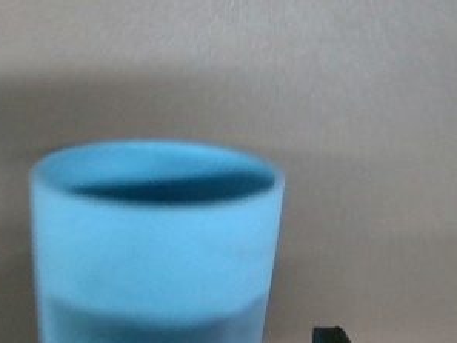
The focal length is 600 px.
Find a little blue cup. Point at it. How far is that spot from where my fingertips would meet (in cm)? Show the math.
Where the fingertips would meet: at (138, 340), depth ≈ 16.4 cm
Little blue cup: at (154, 229), depth ≈ 15.2 cm
Ahead = object depth − fingertip depth = 15.2 − 16.4 = -1.2 cm
Right of the fingertips ≈ 0.5 cm
Down from the fingertips ≈ -3.3 cm
Distance = √(ahead² + right² + down²) = √((-1.2)² + 0.5² + (-3.3)²) = 3.5 cm
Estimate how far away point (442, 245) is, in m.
0.222
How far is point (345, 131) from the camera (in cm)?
21.7
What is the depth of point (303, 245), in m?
0.221
